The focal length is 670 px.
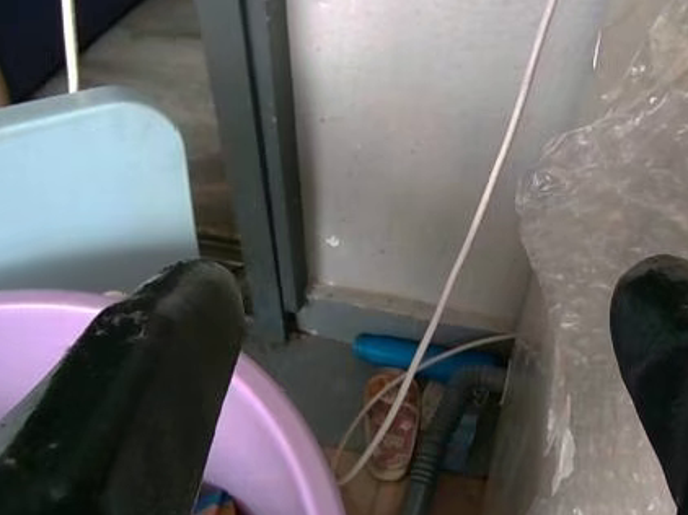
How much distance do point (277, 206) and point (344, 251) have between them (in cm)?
13.0

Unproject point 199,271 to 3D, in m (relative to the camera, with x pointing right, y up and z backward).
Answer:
(-0.020, -0.002, -0.096)

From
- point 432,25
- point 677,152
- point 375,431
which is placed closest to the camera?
point 677,152

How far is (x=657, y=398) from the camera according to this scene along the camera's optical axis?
0.086 m

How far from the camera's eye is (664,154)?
4.94 inches

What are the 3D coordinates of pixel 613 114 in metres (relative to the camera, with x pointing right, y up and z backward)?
(0.057, 0.030, -0.135)

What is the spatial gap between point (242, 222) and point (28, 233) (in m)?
0.514

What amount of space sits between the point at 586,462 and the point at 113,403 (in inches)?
7.27

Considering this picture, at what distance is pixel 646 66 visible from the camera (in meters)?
0.131

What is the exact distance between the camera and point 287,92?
78.4 centimetres

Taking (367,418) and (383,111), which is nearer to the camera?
(383,111)

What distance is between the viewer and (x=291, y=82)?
0.785m

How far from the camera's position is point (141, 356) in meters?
0.070

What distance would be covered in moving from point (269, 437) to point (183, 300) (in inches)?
8.52

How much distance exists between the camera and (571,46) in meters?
0.667

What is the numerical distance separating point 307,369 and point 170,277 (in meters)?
0.937

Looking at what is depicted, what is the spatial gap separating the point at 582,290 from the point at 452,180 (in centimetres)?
65.9

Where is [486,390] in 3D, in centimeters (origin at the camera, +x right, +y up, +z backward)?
(19.7, -18.4, -89.9)

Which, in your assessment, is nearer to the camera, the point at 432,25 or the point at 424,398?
the point at 432,25

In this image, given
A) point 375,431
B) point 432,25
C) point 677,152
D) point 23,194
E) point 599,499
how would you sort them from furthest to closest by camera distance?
point 375,431, point 432,25, point 23,194, point 599,499, point 677,152

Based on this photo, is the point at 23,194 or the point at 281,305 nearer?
the point at 23,194

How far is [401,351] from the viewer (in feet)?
3.133

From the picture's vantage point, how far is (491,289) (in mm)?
913
